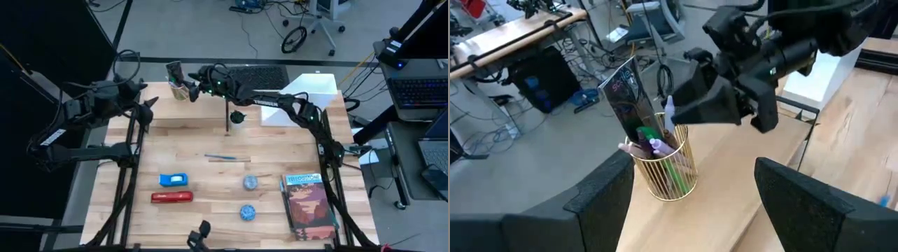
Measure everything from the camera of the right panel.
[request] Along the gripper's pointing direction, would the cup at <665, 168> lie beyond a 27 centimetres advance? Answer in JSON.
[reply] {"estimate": false}
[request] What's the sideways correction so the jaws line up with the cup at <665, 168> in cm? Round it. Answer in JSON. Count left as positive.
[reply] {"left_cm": 2}
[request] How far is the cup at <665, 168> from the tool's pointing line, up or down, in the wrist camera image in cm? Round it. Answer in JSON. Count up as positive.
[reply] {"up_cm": -9}
